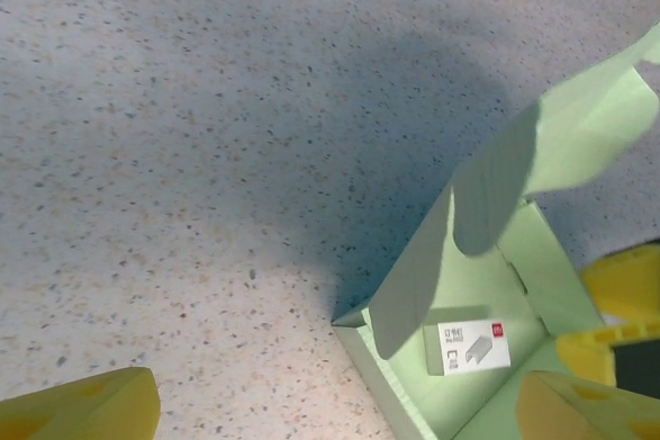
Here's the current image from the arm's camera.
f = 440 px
gripper has to go right for the paper box at [506, 251]? Return a boolean.
True
Given the gripper's current pointing direction, how far ahead of the fingertips is the tiny white tag at [473, 344]?
About 141 millimeters, forward only.
Is the tiny white tag at [473, 344] left or right of the robot hand?
Right, no doubt.
Is the gripper going to be short of the paper box at [506, 251] even after moving 120 millimeters in the direction it points? Return a boolean.
True
